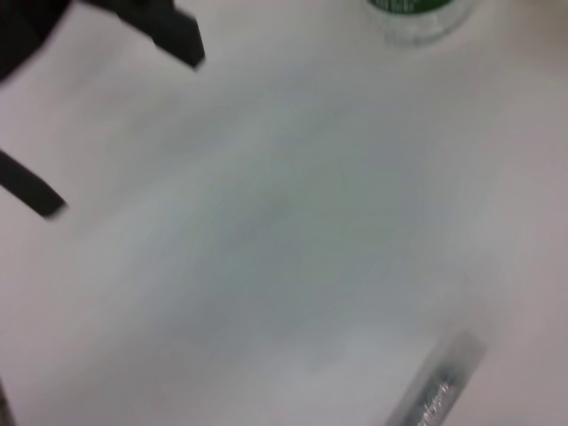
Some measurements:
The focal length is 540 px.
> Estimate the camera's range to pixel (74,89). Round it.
0.35 m
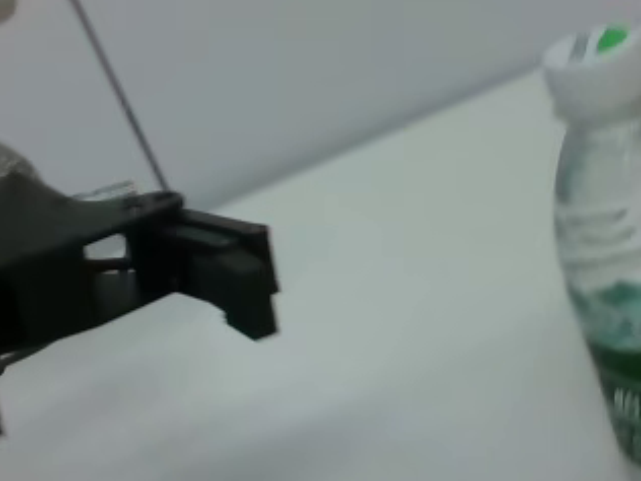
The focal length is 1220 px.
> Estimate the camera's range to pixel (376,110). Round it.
0.88 m
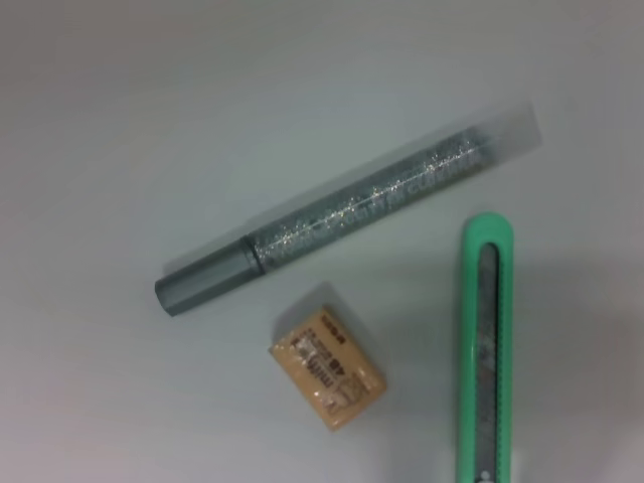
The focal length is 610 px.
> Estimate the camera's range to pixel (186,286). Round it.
0.19 m
